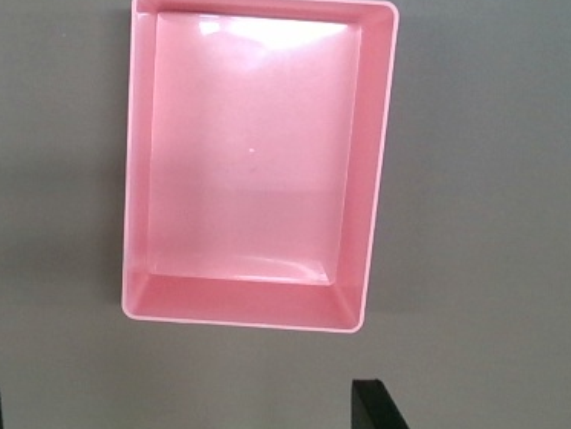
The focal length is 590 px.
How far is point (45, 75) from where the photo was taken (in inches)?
24.08

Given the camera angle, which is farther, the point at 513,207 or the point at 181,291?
the point at 513,207

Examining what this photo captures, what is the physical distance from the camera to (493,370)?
2.456ft

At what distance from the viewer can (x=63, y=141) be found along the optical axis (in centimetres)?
63.2

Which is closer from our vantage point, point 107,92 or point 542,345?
point 107,92

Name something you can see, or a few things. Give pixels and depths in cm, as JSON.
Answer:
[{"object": "pink bin", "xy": [140, 158], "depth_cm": 60.2}]

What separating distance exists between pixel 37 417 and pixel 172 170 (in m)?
0.358

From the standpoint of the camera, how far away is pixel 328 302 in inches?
26.34

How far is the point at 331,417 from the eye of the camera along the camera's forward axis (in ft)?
2.460

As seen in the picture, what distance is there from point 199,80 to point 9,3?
0.719 feet

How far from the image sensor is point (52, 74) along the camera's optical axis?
612 mm

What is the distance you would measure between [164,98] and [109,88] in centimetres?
6.1

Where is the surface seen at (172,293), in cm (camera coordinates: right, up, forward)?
(-12.4, -8.5, 64.1)

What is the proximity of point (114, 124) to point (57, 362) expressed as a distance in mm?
300

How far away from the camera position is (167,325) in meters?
0.701

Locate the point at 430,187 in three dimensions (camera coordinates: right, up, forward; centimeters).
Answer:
(16.0, 3.1, 68.1)

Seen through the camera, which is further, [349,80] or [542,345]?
[542,345]

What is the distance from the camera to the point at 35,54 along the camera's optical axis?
605 millimetres
